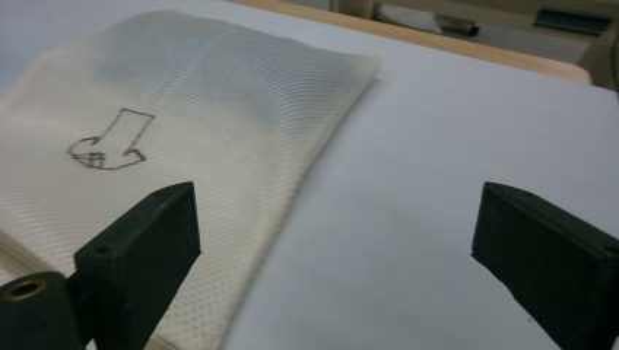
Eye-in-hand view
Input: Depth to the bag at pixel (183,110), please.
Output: The bag at pixel (183,110) sits 27.5 centimeters from the camera.
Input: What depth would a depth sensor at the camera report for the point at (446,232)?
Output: The camera sees the point at (446,232) at a depth of 20.8 centimeters.
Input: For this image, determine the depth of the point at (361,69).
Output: The depth of the point at (361,69) is 32.1 centimeters.
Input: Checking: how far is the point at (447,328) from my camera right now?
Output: The point at (447,328) lies at roughly 16.6 centimeters from the camera.
